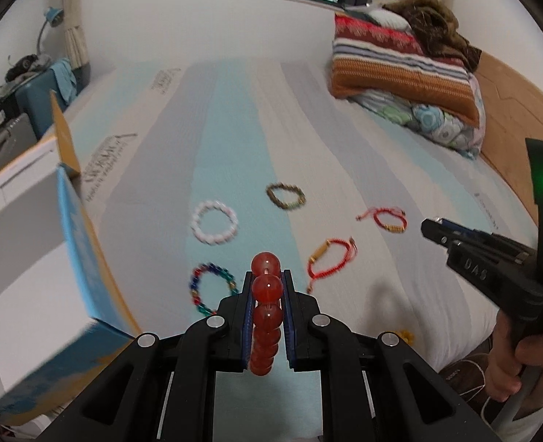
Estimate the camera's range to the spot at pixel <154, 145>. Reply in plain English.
The estimated depth of the spot at pixel <154, 145> from the camera is 43.6 cm.

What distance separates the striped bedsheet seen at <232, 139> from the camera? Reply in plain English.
Relative to the camera, the striped bedsheet seen at <232, 139> sits at a depth of 47.3 cm.

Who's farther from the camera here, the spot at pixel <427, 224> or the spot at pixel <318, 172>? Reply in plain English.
Of the spot at pixel <427, 224> and the spot at pixel <318, 172>, the one sitting further away is the spot at pixel <318, 172>.

